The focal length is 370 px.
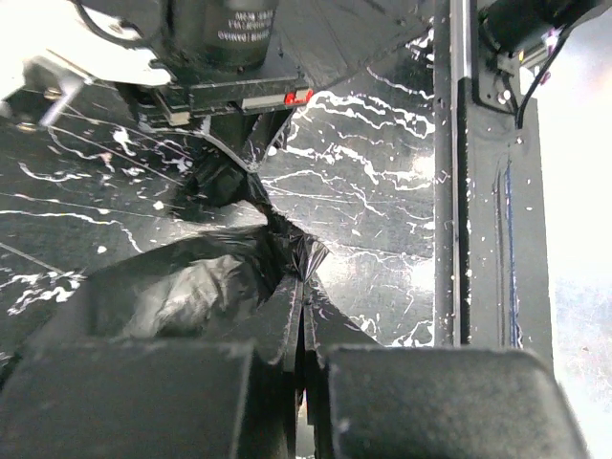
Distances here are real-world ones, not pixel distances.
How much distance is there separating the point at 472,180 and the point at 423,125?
8.1 cm

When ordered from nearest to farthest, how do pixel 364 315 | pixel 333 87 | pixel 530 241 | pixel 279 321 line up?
pixel 279 321
pixel 364 315
pixel 333 87
pixel 530 241

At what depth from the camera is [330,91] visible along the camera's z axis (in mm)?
349

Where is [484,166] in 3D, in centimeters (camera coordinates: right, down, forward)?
(19.7, -7.3, 41.2)

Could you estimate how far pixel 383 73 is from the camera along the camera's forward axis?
37.8 cm

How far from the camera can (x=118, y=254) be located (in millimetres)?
259

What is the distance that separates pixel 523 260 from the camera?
410 millimetres

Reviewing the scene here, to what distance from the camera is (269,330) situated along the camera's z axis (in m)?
0.085

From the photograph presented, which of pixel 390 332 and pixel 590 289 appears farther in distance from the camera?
pixel 590 289

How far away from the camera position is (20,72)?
146mm

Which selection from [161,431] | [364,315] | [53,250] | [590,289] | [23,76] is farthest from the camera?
[590,289]

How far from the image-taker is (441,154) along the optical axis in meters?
0.409

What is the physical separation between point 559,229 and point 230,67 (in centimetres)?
43.5

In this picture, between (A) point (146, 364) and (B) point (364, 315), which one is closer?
(A) point (146, 364)

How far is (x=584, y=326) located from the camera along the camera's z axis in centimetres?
43.7

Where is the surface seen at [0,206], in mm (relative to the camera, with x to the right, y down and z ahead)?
(-197, -17, 236)

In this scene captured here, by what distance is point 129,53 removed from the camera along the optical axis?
0.580ft

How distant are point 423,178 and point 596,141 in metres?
0.314

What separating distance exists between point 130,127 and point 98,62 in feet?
0.388

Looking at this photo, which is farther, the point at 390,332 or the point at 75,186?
the point at 390,332

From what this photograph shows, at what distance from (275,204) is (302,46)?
15.4 centimetres

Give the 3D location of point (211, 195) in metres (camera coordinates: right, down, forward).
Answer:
(-0.073, -0.028, 0.284)

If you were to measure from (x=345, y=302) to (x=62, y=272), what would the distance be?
0.213 metres
